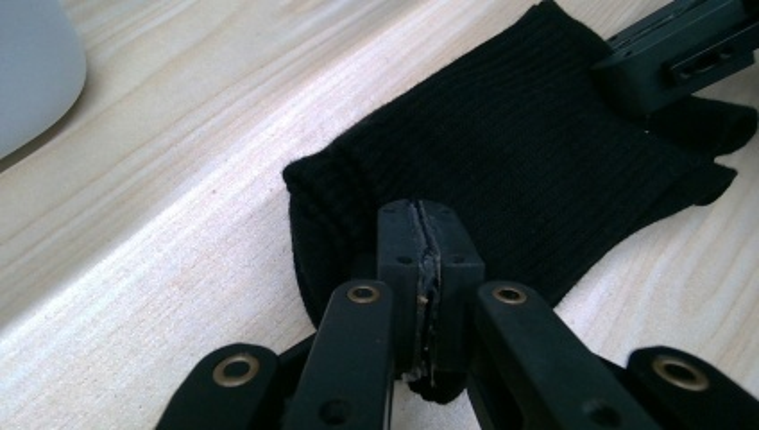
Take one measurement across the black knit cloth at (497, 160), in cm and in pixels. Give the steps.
True size ≈ 7.7 cm
Opposite edges: (440, 72), (576, 280)
Size in pixels = sqrt((576 - 440)^2 + (280 - 72)^2) = 249 px
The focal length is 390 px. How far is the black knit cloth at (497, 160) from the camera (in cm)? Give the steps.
Distance from the camera = focal length * true size / size in pixels = 390 * 7.7 / 249 = 12.1 cm
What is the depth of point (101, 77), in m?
0.135
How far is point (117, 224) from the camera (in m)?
0.117
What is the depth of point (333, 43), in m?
0.152
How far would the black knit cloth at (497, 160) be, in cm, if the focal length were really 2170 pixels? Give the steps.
Distance from the camera = focal length * true size / size in pixels = 2170 * 7.7 / 249 = 67.1 cm
